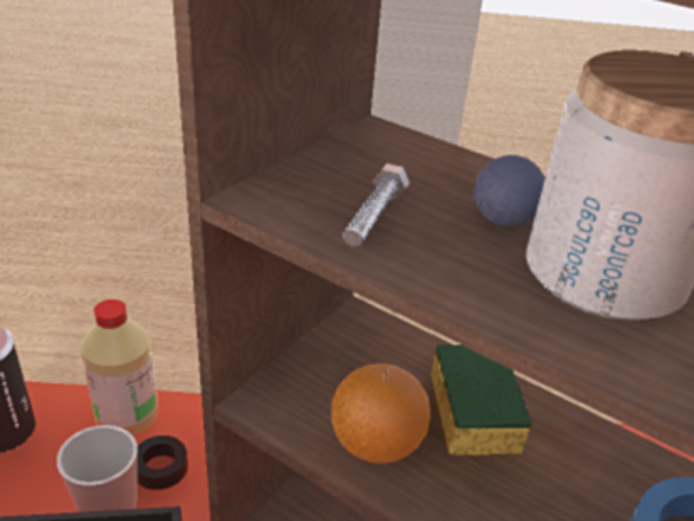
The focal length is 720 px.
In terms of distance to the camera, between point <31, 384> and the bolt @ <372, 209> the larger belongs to point <31, 384>.
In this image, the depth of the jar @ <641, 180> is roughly 325 mm.
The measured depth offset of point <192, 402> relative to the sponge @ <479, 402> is 283 mm.
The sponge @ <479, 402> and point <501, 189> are 176 mm apart.
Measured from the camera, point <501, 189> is 417 mm away.
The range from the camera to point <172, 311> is 1996 mm.
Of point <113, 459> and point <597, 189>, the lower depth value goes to point <597, 189>.
